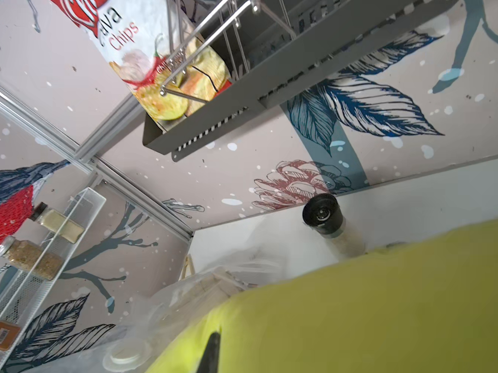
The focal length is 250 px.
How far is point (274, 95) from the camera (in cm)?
30.0
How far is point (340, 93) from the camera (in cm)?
45.1
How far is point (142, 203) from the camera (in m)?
0.838
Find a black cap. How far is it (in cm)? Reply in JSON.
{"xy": [322, 210], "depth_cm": 42.6}
